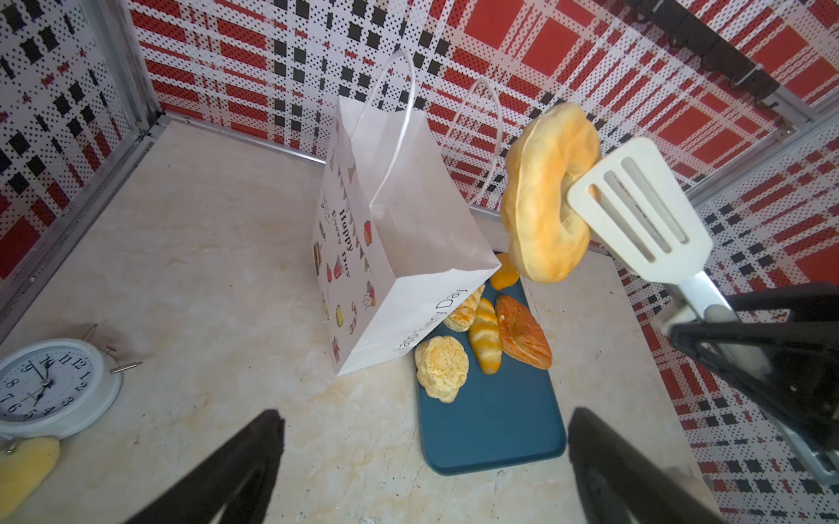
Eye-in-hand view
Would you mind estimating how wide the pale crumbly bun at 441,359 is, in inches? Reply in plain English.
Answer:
For the pale crumbly bun at 441,359, the width is 3.2 inches.
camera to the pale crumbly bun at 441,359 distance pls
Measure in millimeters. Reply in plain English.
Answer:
The pale crumbly bun at 441,359 sits 444 millimeters from the camera.
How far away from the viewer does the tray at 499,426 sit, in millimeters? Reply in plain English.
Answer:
The range from the camera to the tray at 499,426 is 479 millimeters.
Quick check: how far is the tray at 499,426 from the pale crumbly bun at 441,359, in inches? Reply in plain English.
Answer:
Straight-line distance, the tray at 499,426 to the pale crumbly bun at 441,359: 6.1 inches.
